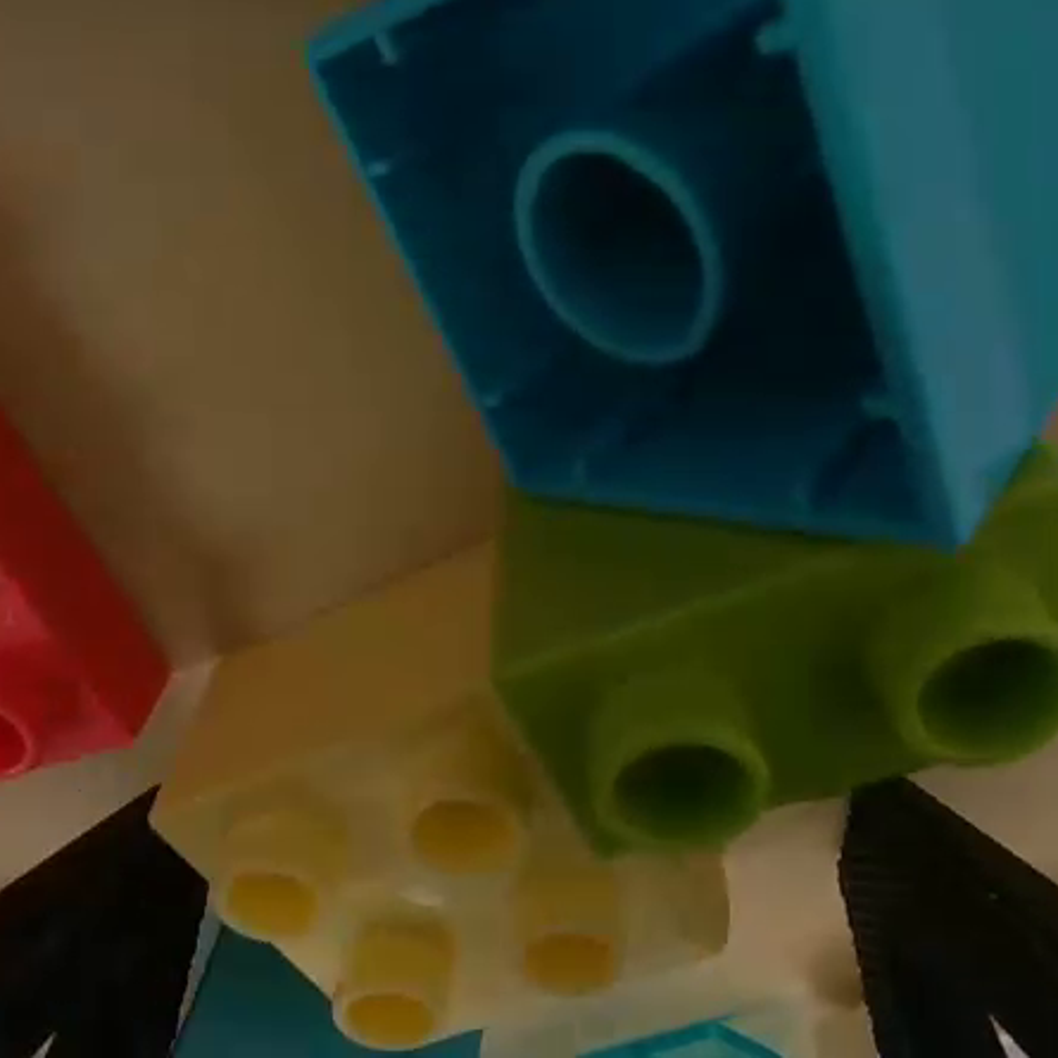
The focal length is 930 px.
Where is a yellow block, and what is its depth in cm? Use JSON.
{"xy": [348, 714], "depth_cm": 6.6}
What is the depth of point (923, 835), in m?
0.077
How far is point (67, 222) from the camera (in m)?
0.068
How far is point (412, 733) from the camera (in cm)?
6.2
